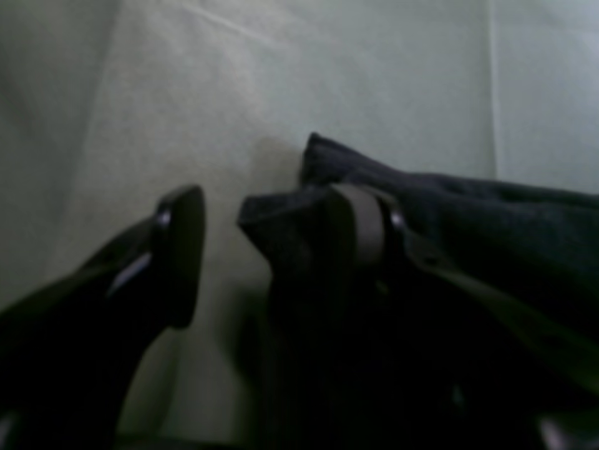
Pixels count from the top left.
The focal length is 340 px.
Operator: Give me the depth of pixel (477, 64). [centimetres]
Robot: Roughly 24.8 cm.
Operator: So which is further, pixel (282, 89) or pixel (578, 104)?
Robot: Pixel (578, 104) is farther.
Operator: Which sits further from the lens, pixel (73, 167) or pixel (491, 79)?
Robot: The more distant is pixel (491, 79).
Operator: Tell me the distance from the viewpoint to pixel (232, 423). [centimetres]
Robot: About 14.0 cm.
